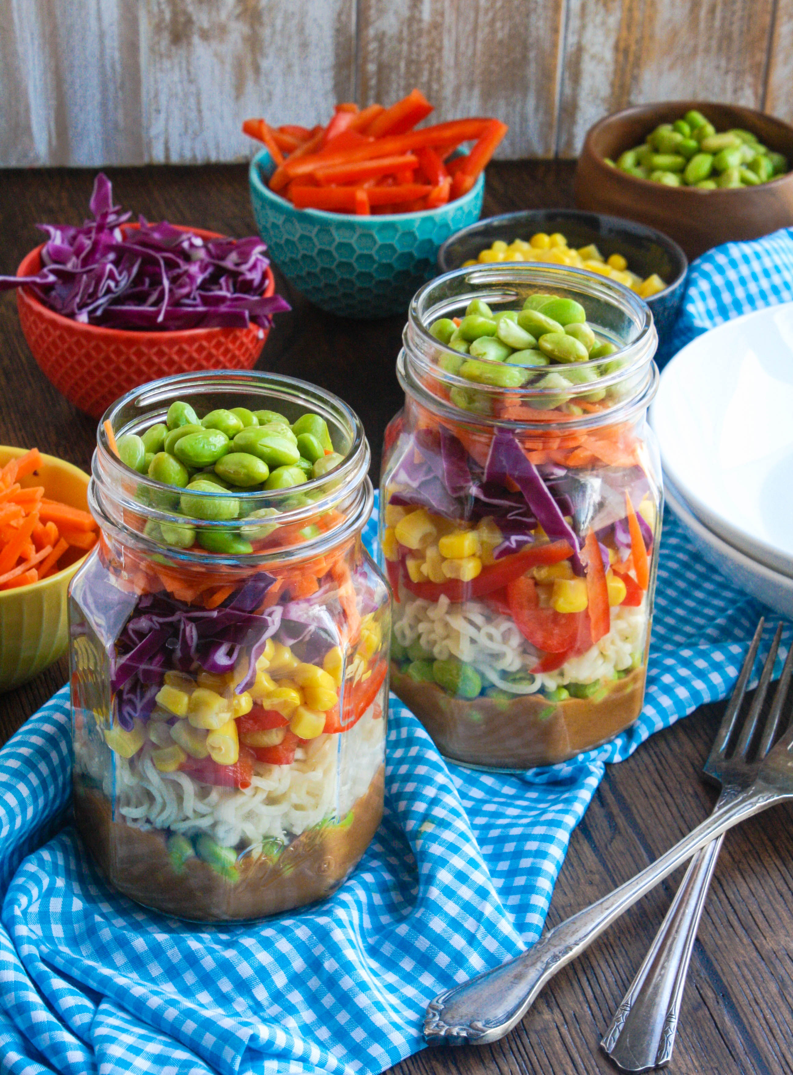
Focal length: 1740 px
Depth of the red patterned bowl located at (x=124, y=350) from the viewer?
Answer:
69.2 cm
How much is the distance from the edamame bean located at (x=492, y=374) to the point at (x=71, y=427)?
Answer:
25.7 cm
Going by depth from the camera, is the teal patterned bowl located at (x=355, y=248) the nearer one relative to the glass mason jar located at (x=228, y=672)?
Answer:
no
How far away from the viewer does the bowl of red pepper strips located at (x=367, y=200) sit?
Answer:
77.4 cm
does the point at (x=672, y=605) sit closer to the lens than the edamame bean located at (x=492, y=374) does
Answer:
no
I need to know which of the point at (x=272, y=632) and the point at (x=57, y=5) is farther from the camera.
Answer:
the point at (x=57, y=5)
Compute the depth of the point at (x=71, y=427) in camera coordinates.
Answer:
73.6 cm
